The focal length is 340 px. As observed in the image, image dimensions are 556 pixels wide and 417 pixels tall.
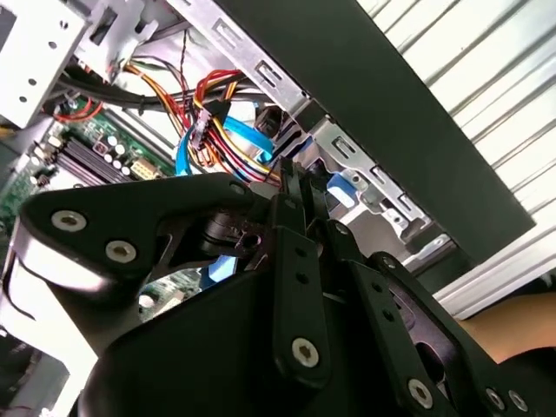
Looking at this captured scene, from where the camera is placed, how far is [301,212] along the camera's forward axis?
11.7 centimetres

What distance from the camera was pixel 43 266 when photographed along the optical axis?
0.065 m

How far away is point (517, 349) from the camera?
456 mm

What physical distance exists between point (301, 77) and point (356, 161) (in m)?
0.048

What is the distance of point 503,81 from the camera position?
315 millimetres

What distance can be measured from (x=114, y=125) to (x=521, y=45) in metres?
0.374

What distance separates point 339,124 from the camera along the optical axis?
0.156 metres

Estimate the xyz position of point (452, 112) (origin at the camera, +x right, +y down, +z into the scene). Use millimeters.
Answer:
(170, -92, 331)

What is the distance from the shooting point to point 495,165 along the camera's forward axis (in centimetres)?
35.7

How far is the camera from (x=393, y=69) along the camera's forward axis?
14.2 cm

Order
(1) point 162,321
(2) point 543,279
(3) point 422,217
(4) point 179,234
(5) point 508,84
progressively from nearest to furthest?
(1) point 162,321, (4) point 179,234, (3) point 422,217, (5) point 508,84, (2) point 543,279

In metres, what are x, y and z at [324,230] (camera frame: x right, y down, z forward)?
(0.017, 0.009, 0.126)

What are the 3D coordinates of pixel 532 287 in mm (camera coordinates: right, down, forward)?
(369, 116, 490)

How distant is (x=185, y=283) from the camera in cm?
41.5

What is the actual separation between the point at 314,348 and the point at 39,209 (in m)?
0.060

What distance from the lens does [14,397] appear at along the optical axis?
12.90 inches

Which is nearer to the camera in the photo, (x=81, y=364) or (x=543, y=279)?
(x=81, y=364)

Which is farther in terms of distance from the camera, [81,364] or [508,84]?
[508,84]

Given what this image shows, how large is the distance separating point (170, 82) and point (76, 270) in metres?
0.267

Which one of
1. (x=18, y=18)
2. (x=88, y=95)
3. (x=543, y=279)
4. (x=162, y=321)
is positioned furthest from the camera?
(x=543, y=279)

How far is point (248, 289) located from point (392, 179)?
0.383 feet

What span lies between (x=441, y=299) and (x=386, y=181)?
35.2 cm

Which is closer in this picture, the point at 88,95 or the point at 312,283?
the point at 312,283
